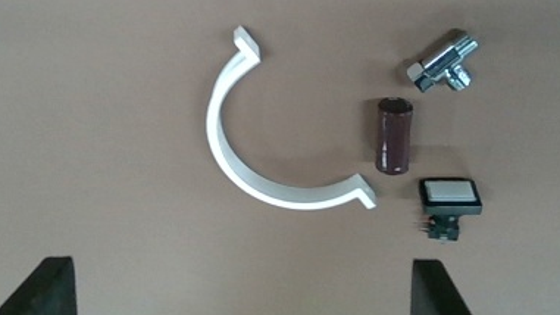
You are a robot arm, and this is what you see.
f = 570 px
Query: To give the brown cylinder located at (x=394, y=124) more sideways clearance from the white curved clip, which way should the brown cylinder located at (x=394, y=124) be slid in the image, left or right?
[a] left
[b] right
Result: [b]
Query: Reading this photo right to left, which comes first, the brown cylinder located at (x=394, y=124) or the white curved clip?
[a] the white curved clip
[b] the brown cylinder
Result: [b]
